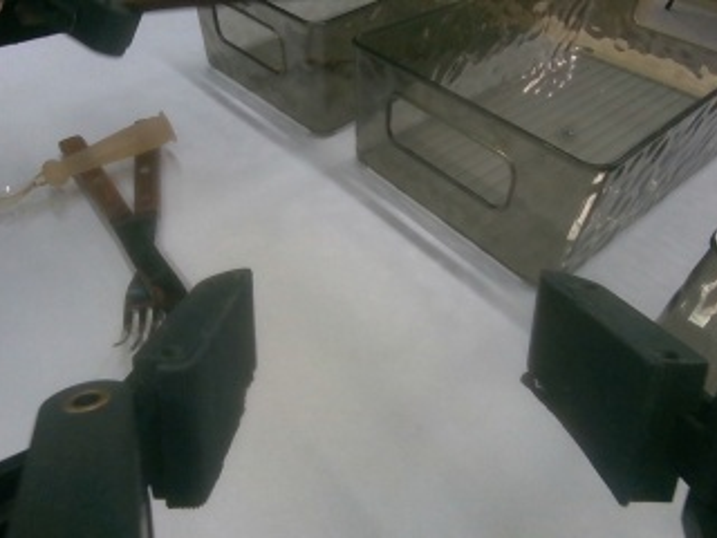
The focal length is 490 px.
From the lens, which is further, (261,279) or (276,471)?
(261,279)

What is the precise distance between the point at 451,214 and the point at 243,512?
17.4 centimetres

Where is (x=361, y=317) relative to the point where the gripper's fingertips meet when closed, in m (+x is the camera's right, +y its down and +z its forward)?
(-0.005, 0.016, 0.121)

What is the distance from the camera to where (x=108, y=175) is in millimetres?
296

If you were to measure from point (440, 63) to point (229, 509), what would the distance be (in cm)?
28.2

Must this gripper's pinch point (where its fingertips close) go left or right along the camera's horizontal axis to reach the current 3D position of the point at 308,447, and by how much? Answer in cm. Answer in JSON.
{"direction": "left", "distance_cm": 2.6}

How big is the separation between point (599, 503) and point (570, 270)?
108 millimetres

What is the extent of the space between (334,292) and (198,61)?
0.275 m

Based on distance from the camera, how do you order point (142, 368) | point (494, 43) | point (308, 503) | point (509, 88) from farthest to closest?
point (509, 88), point (494, 43), point (308, 503), point (142, 368)

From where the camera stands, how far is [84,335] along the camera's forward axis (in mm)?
225

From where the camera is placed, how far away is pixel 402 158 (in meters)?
0.275

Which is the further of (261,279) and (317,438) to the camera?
(261,279)

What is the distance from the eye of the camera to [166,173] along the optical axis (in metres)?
0.306

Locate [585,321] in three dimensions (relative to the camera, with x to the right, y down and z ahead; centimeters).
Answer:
(3.8, 0.9, 8.3)

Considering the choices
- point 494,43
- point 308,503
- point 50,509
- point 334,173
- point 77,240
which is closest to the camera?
point 50,509

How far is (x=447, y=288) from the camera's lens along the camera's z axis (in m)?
0.246

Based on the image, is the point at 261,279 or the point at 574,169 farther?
the point at 261,279

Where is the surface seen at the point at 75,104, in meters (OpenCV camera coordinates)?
(-0.213, -0.124, 0.359)

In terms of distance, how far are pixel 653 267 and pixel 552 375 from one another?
0.656ft

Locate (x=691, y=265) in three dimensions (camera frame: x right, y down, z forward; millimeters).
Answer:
(174, -2, 257)

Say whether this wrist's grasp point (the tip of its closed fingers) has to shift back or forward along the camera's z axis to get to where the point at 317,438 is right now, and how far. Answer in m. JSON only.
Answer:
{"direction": "forward", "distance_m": 0.081}

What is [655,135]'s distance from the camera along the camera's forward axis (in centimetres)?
20.3

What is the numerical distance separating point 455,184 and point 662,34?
0.844 ft

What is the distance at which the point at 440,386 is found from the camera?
0.687ft

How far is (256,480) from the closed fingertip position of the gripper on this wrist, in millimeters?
111

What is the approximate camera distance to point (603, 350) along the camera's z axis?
0.257ft

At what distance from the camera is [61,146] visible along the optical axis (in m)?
0.316
